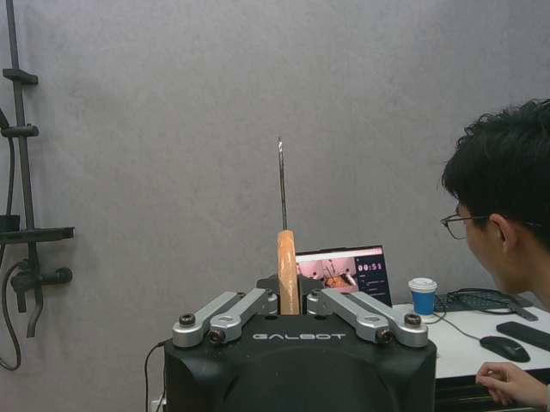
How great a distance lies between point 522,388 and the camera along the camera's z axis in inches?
24.53

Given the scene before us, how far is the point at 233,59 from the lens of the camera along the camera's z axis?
4.108ft

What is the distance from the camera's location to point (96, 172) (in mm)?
1244

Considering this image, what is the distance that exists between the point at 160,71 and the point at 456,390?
4.411ft

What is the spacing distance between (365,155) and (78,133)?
3.531 ft

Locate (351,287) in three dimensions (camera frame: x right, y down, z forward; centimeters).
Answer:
(26.3, 25.8, 110.7)

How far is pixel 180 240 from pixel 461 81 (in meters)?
1.25

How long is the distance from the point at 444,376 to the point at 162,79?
1287mm

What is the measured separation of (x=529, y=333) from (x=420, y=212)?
517mm

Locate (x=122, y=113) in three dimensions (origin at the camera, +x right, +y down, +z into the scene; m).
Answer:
(-0.551, -0.352, 1.240)

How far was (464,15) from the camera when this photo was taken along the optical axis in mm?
1290

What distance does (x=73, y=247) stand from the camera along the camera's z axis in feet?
4.11

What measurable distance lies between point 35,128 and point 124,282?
633 millimetres

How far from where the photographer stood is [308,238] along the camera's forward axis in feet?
4.25

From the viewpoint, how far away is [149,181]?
125.6 cm

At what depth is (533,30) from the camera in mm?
1195

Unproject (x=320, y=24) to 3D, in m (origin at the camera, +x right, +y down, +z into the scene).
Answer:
(0.185, -0.696, 1.264)

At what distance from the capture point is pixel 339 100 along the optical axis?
50.38 inches
